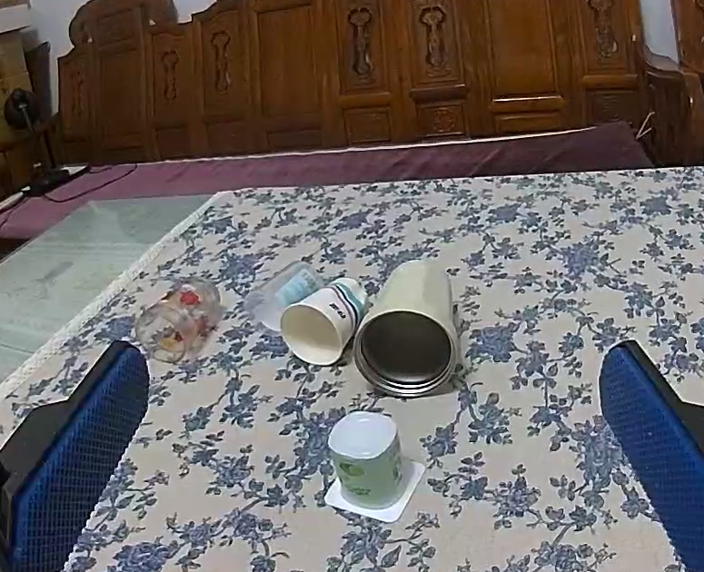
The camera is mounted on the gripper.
As the crow flies, the small green yogurt cup at pixel column 366, row 457 to the spot at pixel column 34, row 340 is 55.3 centimetres.
The distance from the camera to the small green yogurt cup at pixel column 366, row 457 is 37.4 centimetres.
Straight-line distance, the white paper cup at pixel column 321, row 315 to the spot at pixel column 114, row 551: 29.7 centimetres.
The distance between the camera and the steel-lined tumbler at pixel column 411, row 330 comes out to 50.9 centimetres.
The segment joining the steel-lined tumbler at pixel column 411, row 330 and the spot at pixel column 193, row 51 has a length of 159.8 centimetres.
The real-world distance between the spot at pixel column 578, row 194 and the spot at pixel column 186, row 212 is approximately 70.5 centimetres.
